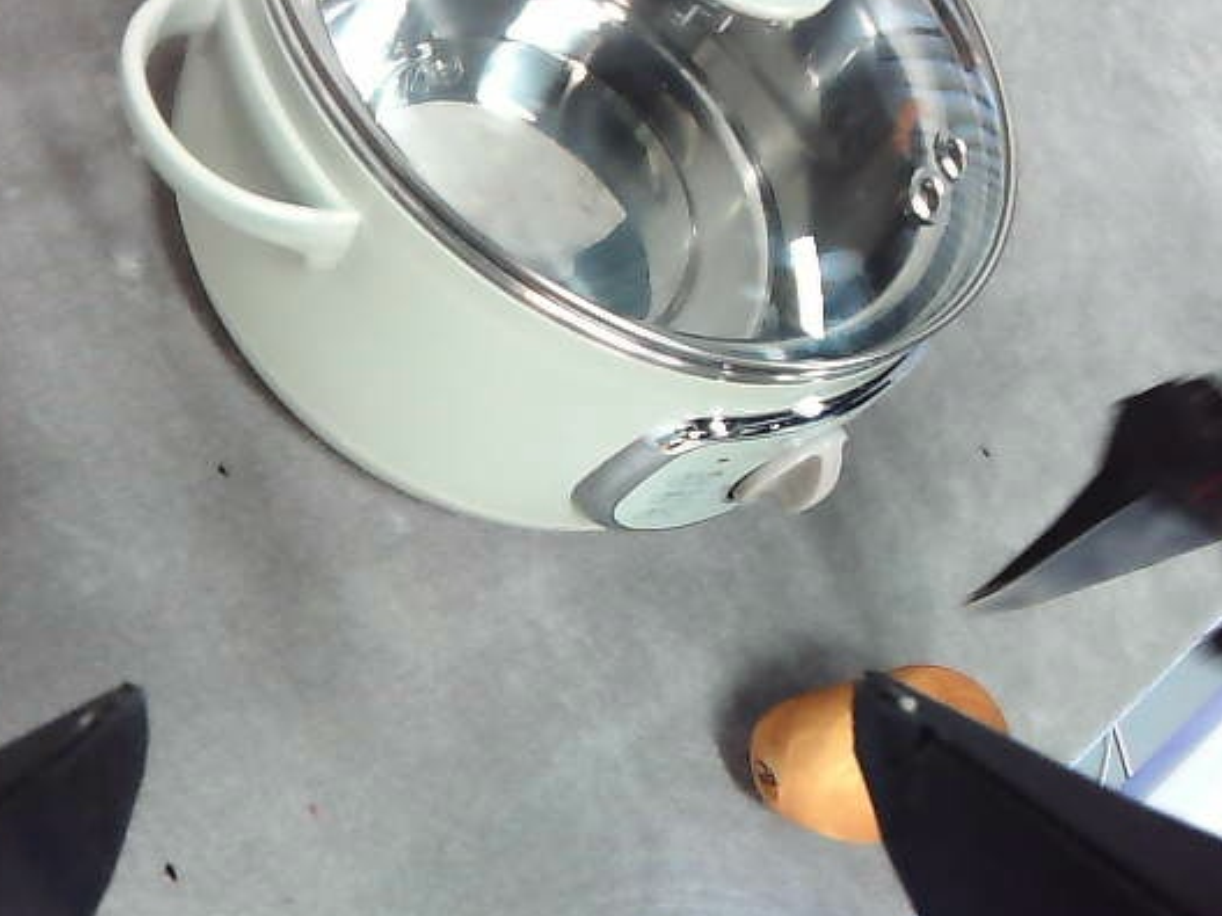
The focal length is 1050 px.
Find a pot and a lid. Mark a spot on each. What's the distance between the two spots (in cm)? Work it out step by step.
Pot: at (573, 230), depth ≈ 42.4 cm
Lid: at (729, 191), depth ≈ 41.0 cm
Offset in the image plane ≈ 6.1 cm
Depth offset = 42.4 - 41.0 = 1.4 cm
Total distance = √(offset in the image plane² + depth offset²) = √(6.1² + 1.4²) = 6.3 cm
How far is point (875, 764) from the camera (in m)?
0.13
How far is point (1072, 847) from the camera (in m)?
0.09
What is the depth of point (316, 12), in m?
0.25
